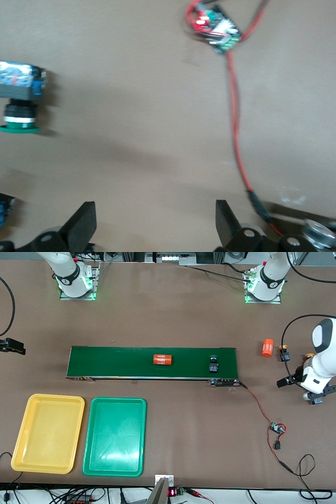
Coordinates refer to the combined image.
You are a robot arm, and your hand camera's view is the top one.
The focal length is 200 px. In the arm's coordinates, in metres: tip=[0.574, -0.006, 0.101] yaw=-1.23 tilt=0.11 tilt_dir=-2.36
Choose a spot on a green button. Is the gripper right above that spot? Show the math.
Green button: pixel (20, 99)
Where the gripper would land: (158, 159)
Error right in the image ≈ -0.153 m
Error up in the image ≈ 0.084 m
Image right, in the arm's axes = (cos(yaw), sin(yaw)) = (cos(-1.23), sin(-1.23)) = (0.334, -0.942)
Image up, in the arm's axes = (-sin(yaw), cos(yaw)) = (0.942, 0.334)
Move = error right * image right + error up * image up = -0.153 * (0.334, -0.942) + 0.084 * (0.942, 0.334) = (0.028, 0.172) m
Goal = tip + move = (0.574, -0.006) + (0.028, 0.172) = (0.602, 0.166) m
Distance to move = sqrt(0.028^2 + 0.172^2) = 0.174 m
Lined up (within 0.02 m)? 0.174 >= 0.02, so no
